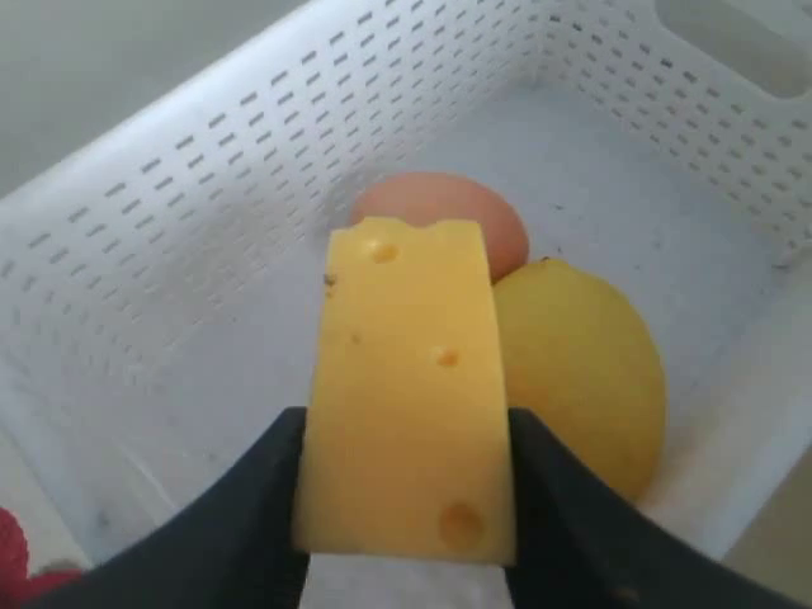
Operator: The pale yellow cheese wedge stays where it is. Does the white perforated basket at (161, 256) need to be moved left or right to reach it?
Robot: Right
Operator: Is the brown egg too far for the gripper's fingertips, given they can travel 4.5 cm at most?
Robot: Yes
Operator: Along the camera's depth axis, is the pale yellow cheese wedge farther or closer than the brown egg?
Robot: Closer
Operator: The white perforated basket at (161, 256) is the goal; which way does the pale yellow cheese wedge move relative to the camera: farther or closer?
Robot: Farther
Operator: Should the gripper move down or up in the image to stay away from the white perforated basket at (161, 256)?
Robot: Down
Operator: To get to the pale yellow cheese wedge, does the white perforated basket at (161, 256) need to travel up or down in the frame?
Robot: Down
